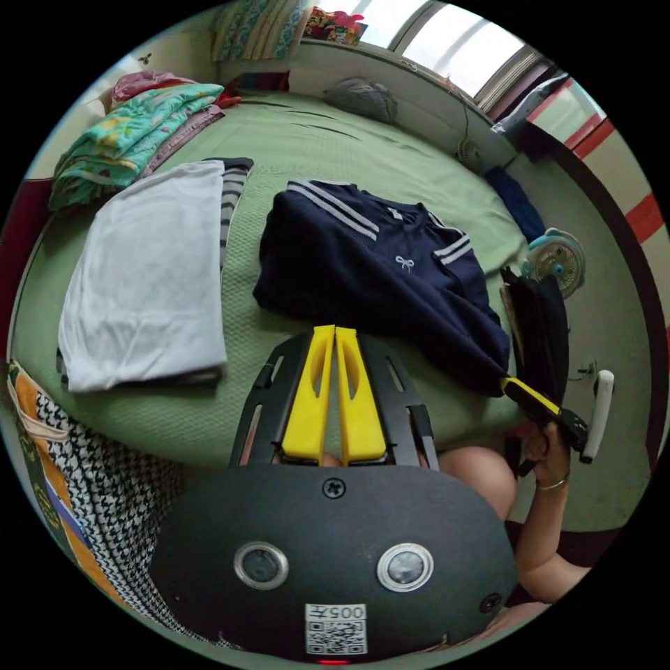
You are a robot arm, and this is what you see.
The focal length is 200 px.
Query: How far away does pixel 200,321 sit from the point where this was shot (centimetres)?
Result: approx. 20.9 cm
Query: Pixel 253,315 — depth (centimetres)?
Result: approx. 25.0 cm
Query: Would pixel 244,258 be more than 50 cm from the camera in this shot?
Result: no
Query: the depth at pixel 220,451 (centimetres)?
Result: approx. 21.7 cm
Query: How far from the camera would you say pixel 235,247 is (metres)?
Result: approx. 0.255 m
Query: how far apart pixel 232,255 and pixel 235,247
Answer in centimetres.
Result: approx. 1.6 cm
